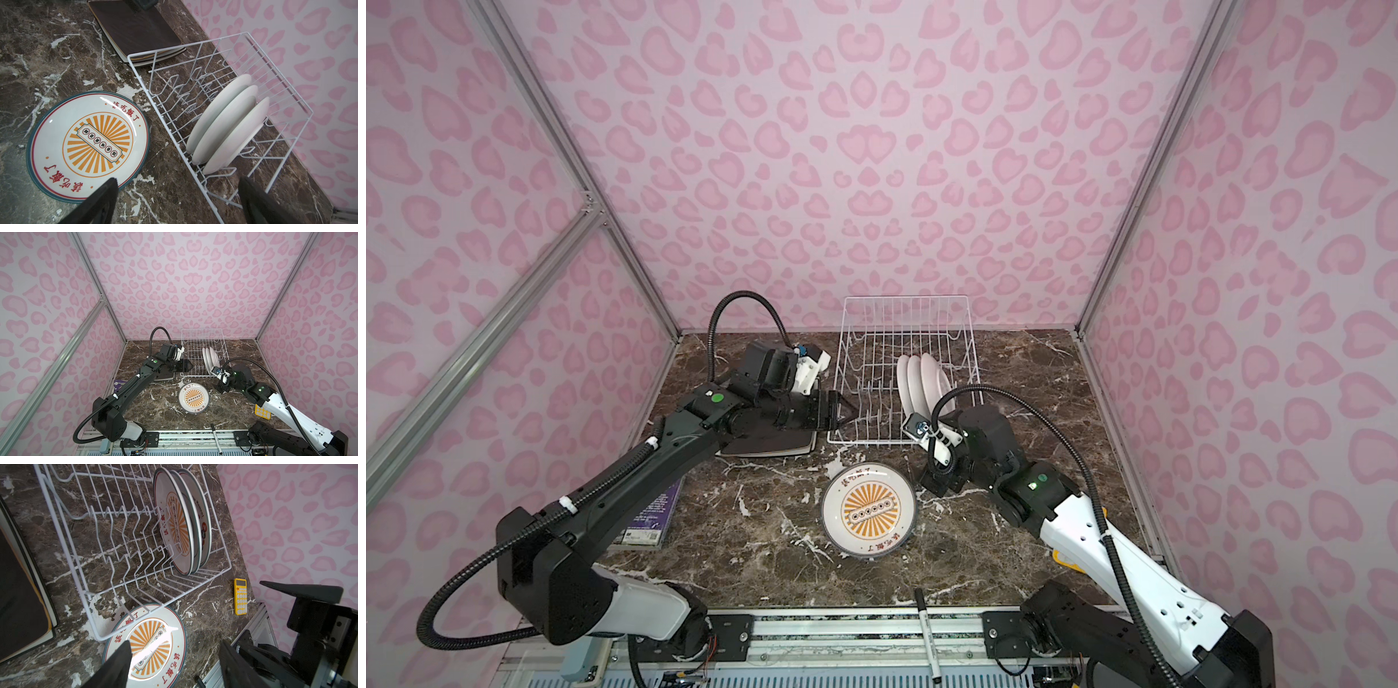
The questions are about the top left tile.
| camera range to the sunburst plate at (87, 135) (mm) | 252 |
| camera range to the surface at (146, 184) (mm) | 262 |
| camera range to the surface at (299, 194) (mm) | 399 |
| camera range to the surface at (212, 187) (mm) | 311 |
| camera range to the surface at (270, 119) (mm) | 501 |
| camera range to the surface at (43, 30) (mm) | 308 |
